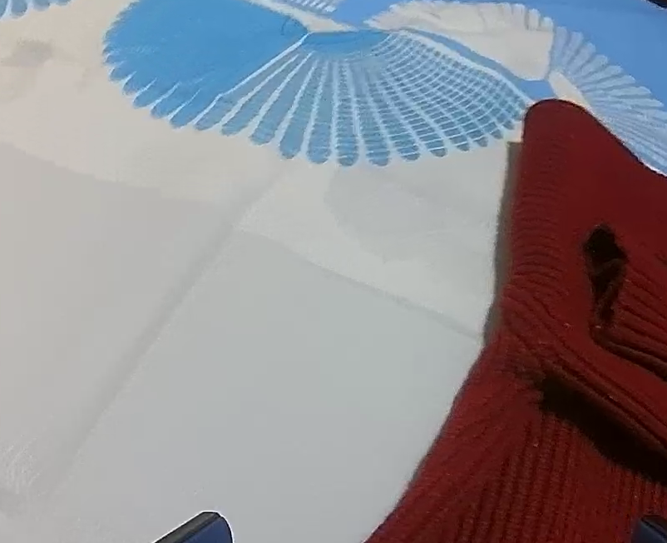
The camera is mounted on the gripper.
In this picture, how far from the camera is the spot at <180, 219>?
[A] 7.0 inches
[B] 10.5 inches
B
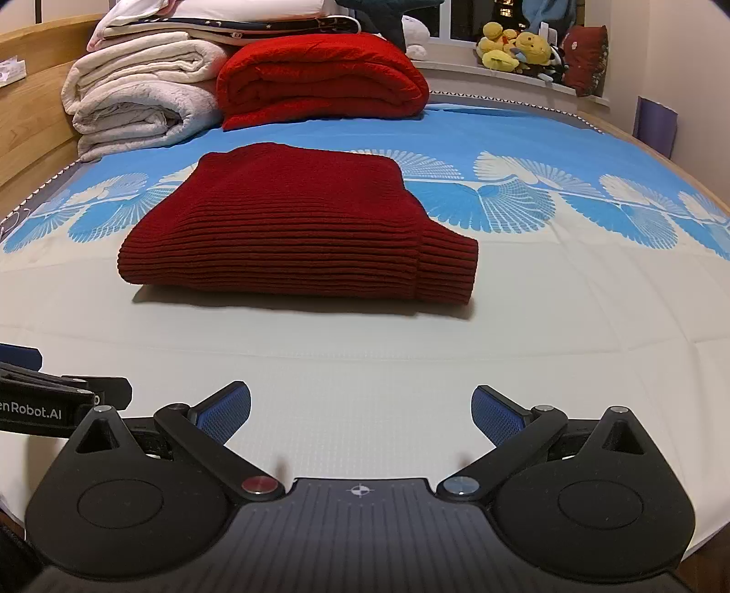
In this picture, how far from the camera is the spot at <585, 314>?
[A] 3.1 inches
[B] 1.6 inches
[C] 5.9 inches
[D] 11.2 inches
D
